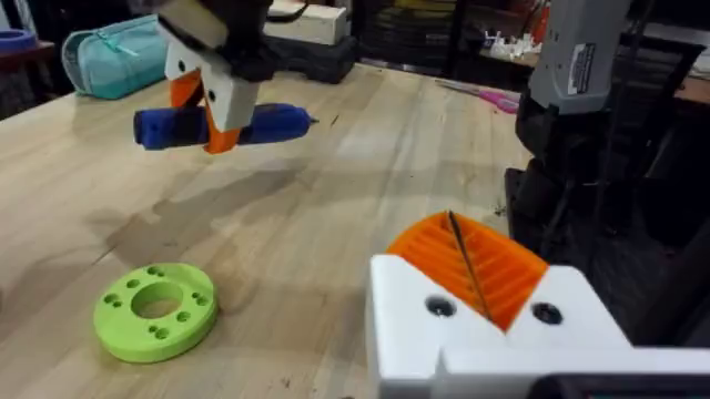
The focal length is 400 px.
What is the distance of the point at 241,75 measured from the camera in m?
0.324

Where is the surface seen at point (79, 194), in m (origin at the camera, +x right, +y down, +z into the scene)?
(-0.304, -0.010, 0.450)

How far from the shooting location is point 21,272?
0.353 meters

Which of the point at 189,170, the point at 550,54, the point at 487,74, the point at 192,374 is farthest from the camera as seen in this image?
the point at 487,74

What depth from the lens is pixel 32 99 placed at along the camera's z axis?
2.430 meters

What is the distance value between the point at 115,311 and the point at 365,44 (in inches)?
67.92

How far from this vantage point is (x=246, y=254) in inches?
15.72

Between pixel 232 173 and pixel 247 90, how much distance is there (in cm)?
19.3

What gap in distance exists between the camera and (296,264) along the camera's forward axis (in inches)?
15.54

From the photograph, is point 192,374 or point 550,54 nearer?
point 192,374

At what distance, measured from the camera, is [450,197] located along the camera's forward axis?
52.1 cm

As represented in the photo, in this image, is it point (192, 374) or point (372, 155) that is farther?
point (372, 155)

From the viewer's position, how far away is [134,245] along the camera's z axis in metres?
0.394

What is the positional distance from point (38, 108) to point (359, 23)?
1432mm

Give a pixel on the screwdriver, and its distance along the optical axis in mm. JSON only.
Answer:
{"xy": [272, 122], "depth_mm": 463}

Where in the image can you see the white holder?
(487,344)

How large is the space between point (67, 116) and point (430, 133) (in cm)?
55.6

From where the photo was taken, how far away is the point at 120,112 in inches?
24.54

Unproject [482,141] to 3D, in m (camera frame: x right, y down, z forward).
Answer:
(0.216, -0.104, 0.671)
